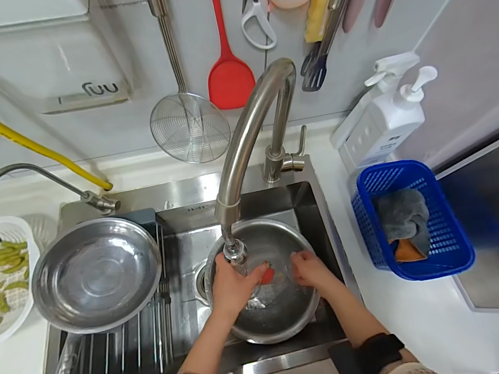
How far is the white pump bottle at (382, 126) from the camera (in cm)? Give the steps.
Endpoints: (343, 164), (437, 70)
Real size ~ 27.8 cm
Size in pixels = sqrt((437 - 343)**2 + (164 - 70)**2) = 133 px
Focal length ~ 240 px
Depth = focal length * real size / size in pixels = 240 * 27.8 / 133 = 50.2 cm
